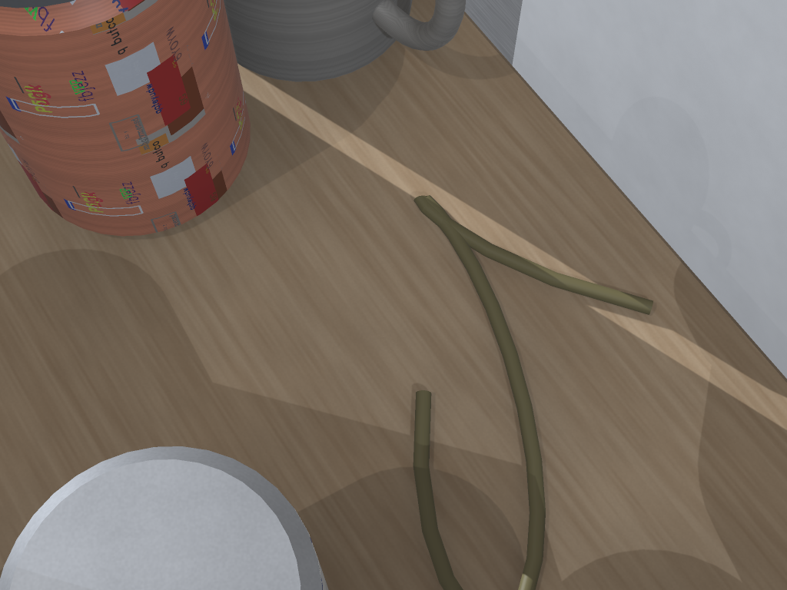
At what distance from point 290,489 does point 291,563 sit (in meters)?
0.131

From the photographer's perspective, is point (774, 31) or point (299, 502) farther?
point (774, 31)

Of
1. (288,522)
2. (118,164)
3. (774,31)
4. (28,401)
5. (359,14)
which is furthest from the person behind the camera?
(774,31)

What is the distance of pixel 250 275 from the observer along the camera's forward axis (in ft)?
1.241

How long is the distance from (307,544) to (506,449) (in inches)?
5.59

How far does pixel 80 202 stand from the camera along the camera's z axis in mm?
359

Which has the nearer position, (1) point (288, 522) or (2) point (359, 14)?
(1) point (288, 522)

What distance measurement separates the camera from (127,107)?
0.313 meters

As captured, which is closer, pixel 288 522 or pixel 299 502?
pixel 288 522

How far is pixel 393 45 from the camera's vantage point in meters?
0.419

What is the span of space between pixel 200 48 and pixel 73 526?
156 millimetres

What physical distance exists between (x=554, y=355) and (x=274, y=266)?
102 mm

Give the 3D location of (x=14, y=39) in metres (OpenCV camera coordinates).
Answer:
(-0.098, -0.066, 0.279)

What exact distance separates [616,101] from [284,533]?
81.4 cm

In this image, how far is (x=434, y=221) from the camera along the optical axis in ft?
1.257

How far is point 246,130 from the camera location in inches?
15.17

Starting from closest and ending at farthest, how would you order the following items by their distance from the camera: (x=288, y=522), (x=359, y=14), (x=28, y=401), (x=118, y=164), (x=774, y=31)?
(x=288, y=522) → (x=118, y=164) → (x=28, y=401) → (x=359, y=14) → (x=774, y=31)

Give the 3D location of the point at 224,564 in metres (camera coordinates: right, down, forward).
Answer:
(-0.034, 0.054, 0.216)

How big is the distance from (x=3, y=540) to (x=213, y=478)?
0.491ft

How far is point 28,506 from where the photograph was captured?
13.56 inches

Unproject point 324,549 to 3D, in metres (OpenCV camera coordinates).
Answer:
(-0.022, 0.080, 0.338)

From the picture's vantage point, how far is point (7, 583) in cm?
21.6

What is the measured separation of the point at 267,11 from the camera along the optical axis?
37.6 cm
